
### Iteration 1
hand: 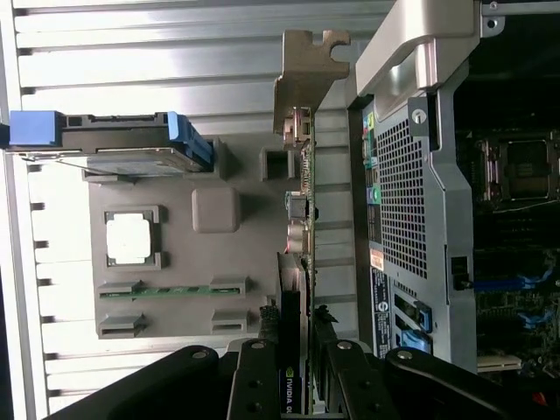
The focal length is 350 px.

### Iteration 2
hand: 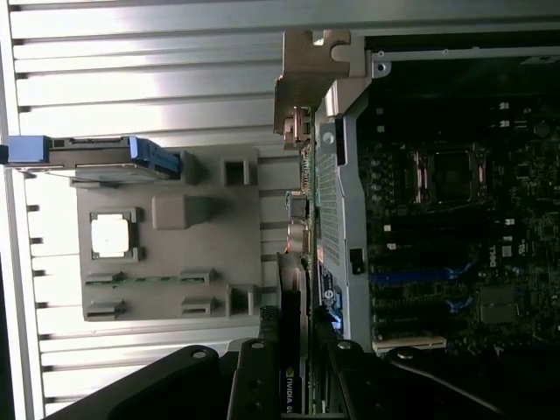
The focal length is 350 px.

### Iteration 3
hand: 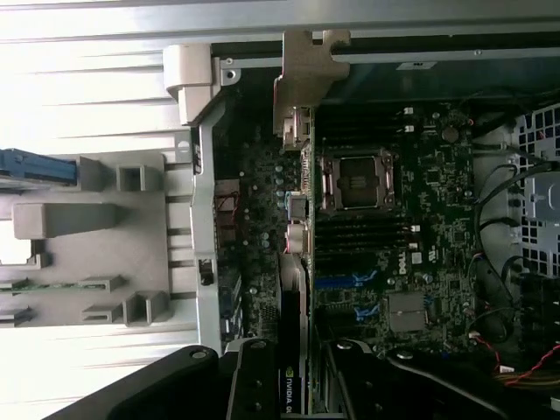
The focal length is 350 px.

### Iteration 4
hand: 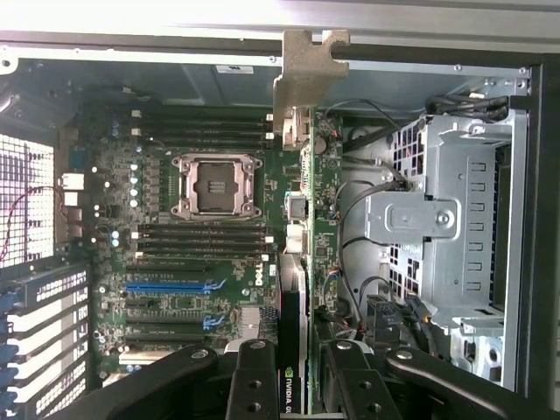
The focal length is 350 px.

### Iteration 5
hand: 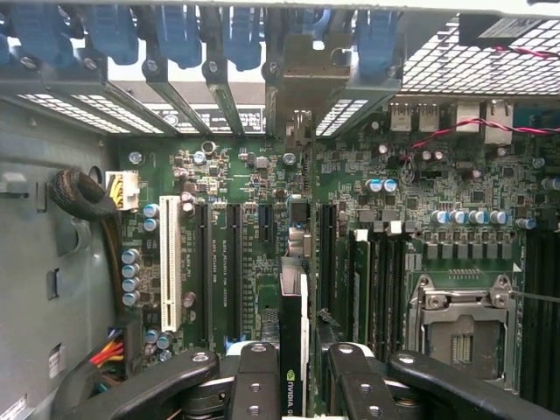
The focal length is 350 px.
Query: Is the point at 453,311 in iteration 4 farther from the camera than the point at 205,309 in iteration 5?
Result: yep
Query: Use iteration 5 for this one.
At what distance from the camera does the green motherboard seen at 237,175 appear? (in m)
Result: about 0.23 m
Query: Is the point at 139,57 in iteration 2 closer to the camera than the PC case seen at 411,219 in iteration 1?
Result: nope
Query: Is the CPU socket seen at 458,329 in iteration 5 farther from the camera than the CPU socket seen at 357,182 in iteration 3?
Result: nope
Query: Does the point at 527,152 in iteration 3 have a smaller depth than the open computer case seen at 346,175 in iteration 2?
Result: nope
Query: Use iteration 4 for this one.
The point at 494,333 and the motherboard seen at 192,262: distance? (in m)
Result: about 0.30 m
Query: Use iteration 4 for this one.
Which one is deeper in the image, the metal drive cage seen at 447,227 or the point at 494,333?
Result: the metal drive cage seen at 447,227
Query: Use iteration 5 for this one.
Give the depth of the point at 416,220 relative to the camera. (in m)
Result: about 0.23 m
